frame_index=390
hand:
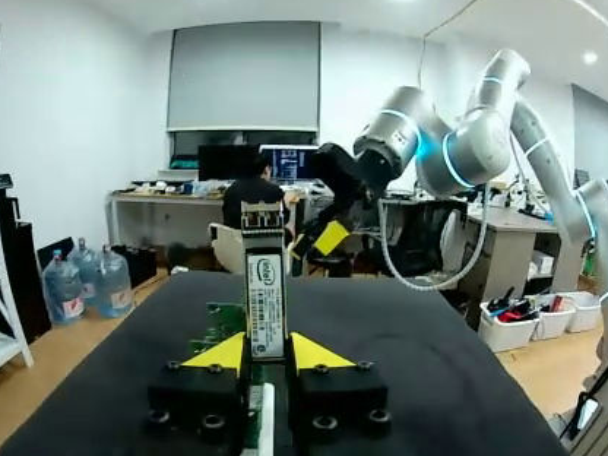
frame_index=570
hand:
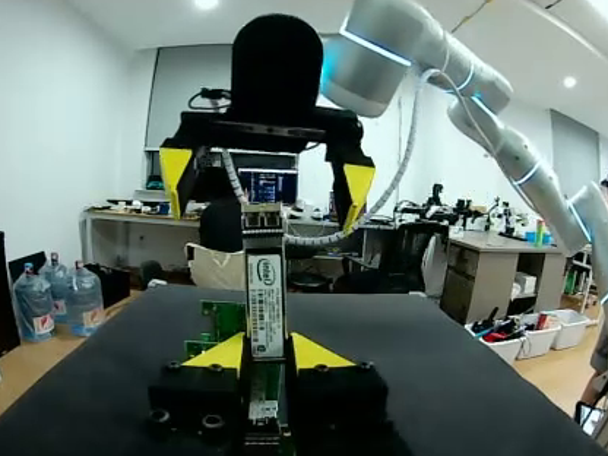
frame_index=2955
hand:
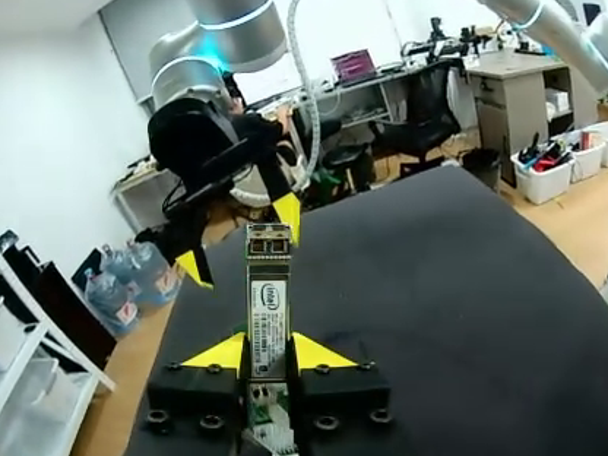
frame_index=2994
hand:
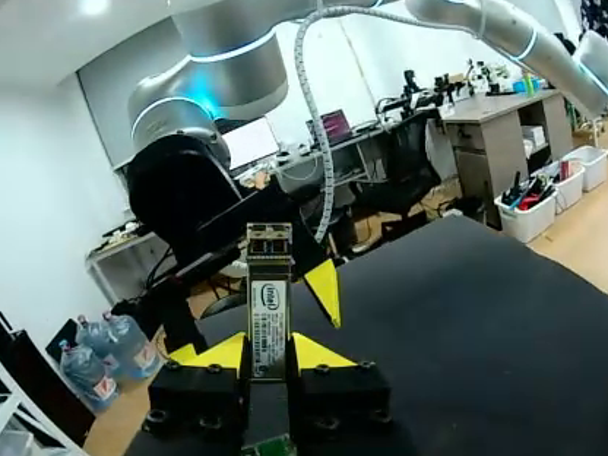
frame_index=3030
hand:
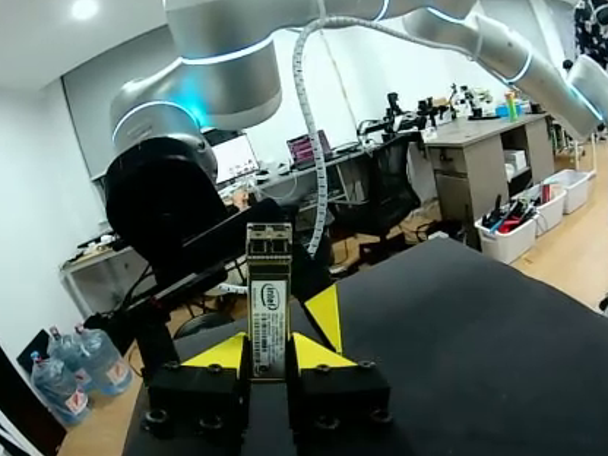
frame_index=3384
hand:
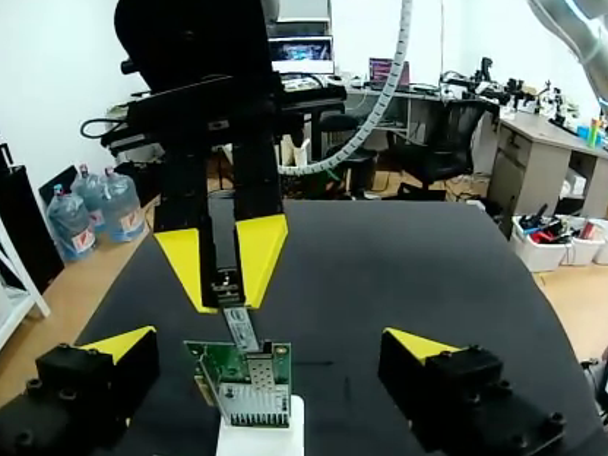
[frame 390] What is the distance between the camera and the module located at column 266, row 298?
0.12 meters, roughly.

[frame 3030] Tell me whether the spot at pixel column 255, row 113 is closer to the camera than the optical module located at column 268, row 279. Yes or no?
No.

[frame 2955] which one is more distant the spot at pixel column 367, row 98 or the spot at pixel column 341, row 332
The spot at pixel column 367, row 98.

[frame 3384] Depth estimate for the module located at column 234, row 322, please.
Somewhere near 0.14 meters.

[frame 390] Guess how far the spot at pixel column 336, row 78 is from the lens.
I'd estimate 3.00 meters.

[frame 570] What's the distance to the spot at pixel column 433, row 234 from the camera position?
About 2.07 meters.

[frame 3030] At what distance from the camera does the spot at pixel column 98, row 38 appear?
Around 1.93 meters.

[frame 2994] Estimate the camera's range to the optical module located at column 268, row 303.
Roughly 0.11 meters from the viewpoint.

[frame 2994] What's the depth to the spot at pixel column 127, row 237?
It's 2.26 meters away.

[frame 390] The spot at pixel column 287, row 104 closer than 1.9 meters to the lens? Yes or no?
No.

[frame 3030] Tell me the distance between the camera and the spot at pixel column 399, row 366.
The spot at pixel column 399, row 366 sits about 0.37 meters away.

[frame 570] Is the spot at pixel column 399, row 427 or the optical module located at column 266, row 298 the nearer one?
That would be the optical module located at column 266, row 298.

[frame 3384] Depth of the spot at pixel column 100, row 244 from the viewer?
Roughly 1.72 meters from the viewpoint.

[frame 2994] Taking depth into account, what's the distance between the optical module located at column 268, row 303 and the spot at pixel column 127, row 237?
approx 2.59 meters

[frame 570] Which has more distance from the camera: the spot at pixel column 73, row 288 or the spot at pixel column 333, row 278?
The spot at pixel column 333, row 278 is further away.

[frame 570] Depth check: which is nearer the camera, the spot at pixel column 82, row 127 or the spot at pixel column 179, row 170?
It's the spot at pixel column 179, row 170.

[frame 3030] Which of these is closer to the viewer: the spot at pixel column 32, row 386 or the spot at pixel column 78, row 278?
The spot at pixel column 32, row 386 is closer.

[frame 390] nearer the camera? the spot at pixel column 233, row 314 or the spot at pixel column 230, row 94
The spot at pixel column 233, row 314 is nearer.

